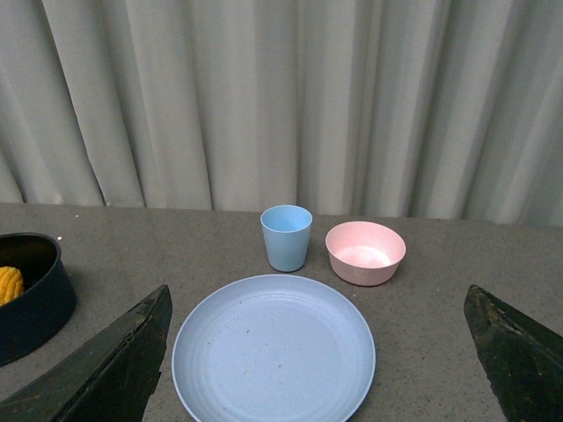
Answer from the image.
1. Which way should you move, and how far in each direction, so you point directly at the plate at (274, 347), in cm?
Left: 1.7 centimetres, down: 27.7 centimetres.
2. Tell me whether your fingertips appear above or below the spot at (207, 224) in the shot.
Below.
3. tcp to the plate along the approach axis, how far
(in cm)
20.7 centimetres.
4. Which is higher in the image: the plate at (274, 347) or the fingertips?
The fingertips.
